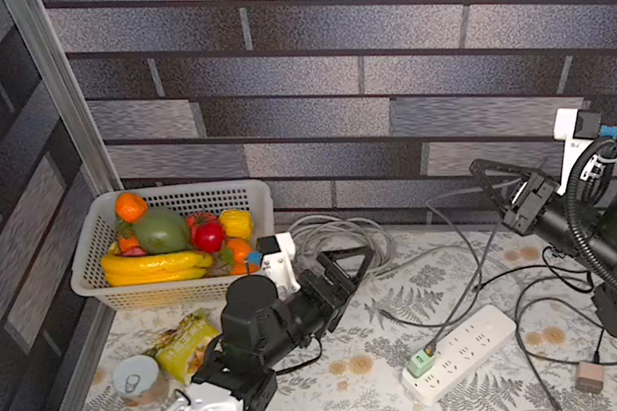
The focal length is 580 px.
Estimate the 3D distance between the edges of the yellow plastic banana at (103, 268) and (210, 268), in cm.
19.6
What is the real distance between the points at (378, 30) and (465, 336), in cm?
53.9
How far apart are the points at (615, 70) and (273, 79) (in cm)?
59.8
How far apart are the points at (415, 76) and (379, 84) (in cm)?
6.5
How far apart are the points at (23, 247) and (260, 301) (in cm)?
51.3
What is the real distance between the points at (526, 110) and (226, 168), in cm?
59.2
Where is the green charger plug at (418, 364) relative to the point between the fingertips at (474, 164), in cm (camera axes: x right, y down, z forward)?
-4.5, 26.9, 26.9
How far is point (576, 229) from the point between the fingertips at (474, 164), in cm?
14.2
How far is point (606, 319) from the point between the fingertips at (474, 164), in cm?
22.8
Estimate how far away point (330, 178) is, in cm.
118.0
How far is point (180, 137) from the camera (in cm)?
110.4
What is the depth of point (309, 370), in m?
1.02
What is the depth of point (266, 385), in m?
0.66
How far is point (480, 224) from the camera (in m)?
1.27
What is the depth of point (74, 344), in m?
1.07
